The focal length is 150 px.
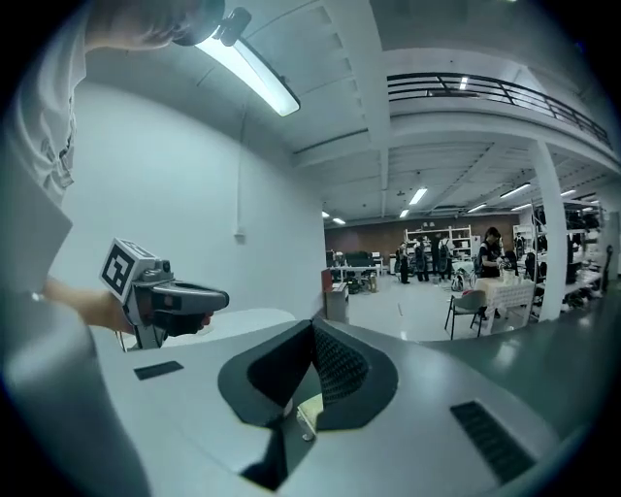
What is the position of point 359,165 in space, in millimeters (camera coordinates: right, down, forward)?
(935, -1598, 2561)

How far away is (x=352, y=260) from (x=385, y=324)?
8.596 ft

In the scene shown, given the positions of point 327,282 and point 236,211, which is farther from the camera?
point 327,282

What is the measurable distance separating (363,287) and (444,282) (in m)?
3.11

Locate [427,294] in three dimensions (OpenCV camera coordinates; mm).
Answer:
(3360, 1366, 3489)

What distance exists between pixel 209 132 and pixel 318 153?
1512 millimetres

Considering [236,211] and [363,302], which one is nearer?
[236,211]

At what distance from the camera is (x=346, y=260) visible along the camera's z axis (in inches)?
192.57

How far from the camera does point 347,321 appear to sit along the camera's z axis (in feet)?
8.61

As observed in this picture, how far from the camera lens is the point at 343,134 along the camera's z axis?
5.716 ft

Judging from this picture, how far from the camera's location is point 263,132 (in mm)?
1463

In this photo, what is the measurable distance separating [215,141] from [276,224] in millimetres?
993

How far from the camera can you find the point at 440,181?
3.00 m

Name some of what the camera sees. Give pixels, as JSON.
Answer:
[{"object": "stool", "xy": [309, 411]}]

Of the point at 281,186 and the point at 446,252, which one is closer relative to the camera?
the point at 281,186

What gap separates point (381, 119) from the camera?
1.20 meters

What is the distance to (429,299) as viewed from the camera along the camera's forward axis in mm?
3129

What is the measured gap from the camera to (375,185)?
354.4cm
